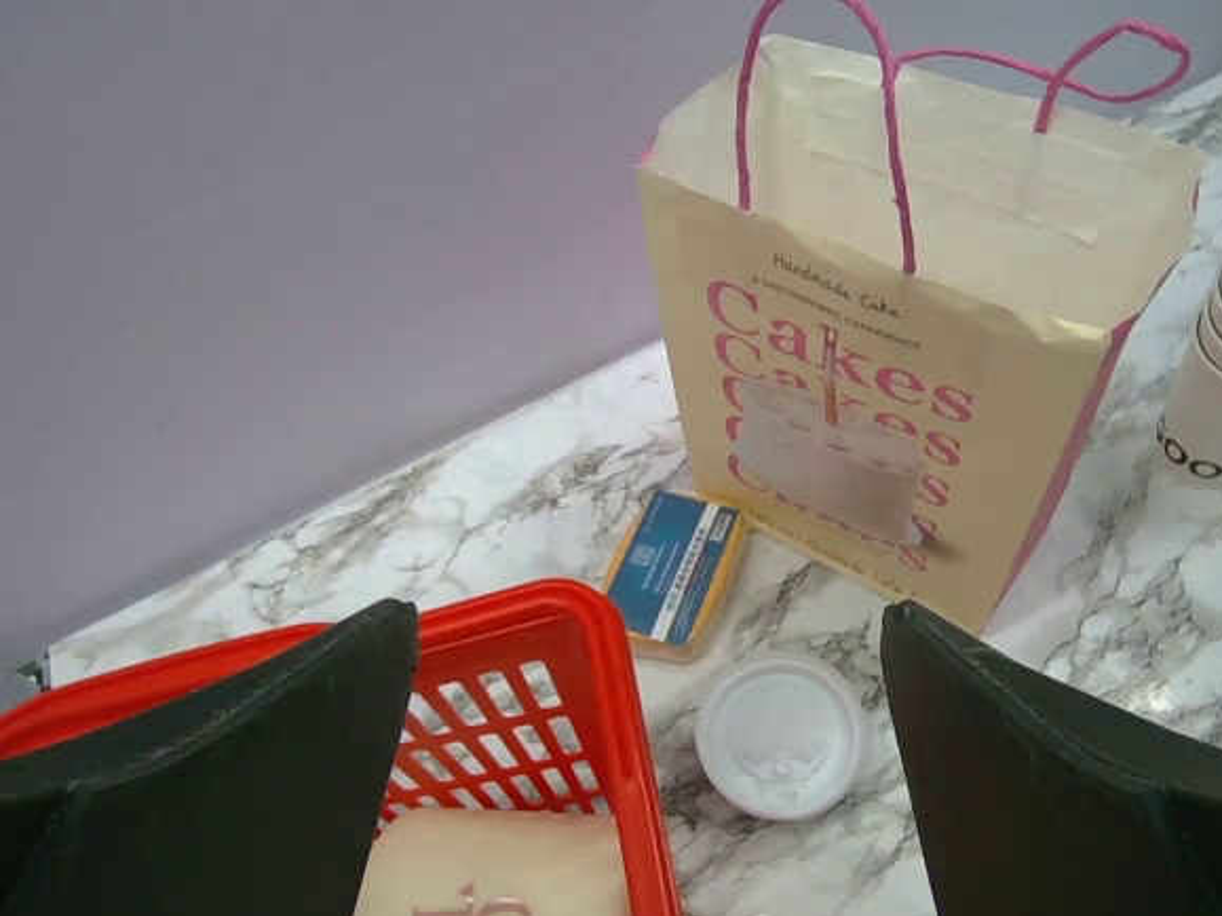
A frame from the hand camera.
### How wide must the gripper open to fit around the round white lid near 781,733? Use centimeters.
9.2

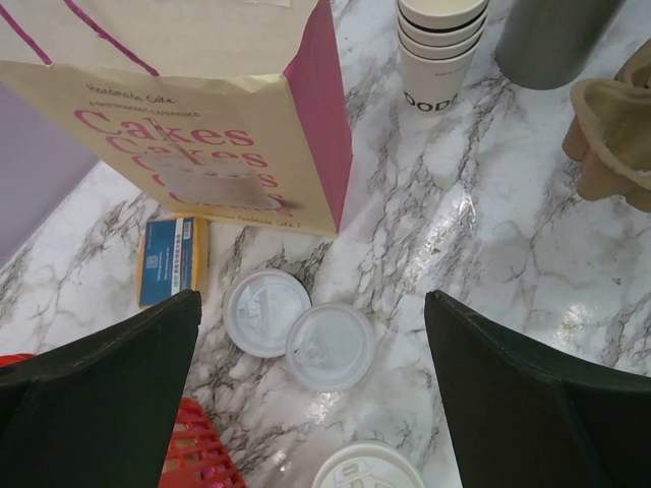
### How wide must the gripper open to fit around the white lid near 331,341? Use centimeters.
9.1

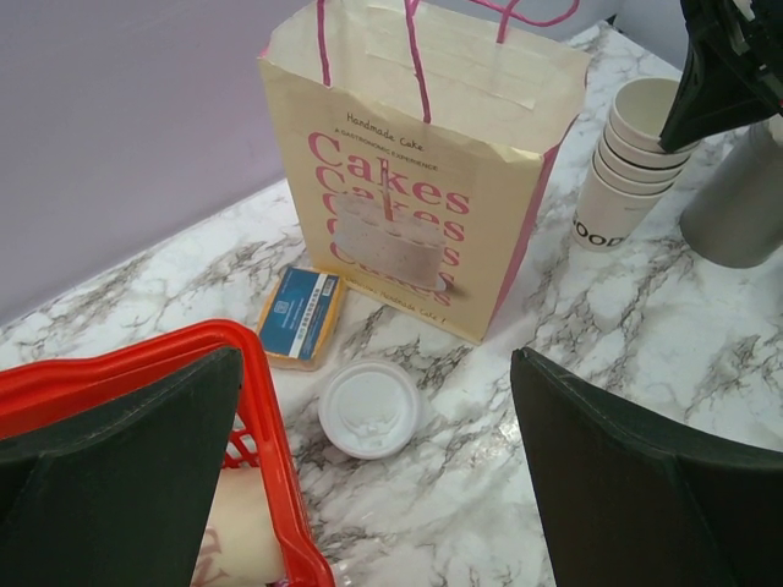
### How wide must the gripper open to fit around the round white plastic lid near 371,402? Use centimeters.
9.3

